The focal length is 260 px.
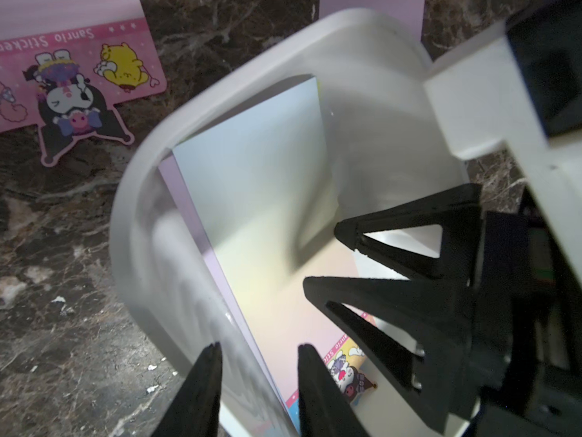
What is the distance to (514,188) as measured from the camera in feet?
1.04

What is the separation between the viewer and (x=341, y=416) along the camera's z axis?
0.219ft

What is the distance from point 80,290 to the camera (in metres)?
0.13

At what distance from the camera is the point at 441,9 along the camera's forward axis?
0.23 metres

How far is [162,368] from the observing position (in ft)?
0.51

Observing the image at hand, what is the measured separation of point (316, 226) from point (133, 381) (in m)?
0.14

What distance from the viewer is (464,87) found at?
81 millimetres

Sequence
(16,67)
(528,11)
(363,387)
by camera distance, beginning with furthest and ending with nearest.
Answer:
1. (363,387)
2. (16,67)
3. (528,11)

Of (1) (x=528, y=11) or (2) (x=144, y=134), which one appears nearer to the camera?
(1) (x=528, y=11)

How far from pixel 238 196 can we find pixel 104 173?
7.1 centimetres

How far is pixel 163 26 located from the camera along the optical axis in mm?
128

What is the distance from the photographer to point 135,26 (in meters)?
0.12

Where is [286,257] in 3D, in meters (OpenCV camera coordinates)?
(-0.004, 0.023, 0.176)

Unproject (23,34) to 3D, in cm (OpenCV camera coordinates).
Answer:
(-12.1, -7.8, 10.0)

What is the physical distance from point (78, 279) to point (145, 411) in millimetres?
88

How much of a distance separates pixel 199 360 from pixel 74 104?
0.410 feet

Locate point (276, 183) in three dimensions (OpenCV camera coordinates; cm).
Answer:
(-1.0, -2.0, 16.0)

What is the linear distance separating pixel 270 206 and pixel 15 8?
150mm

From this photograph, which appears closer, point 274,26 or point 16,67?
point 16,67

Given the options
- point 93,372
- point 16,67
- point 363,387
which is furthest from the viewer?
point 363,387

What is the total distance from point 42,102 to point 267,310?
0.531ft

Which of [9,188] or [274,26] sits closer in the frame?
[9,188]

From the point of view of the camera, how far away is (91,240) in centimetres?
12.6
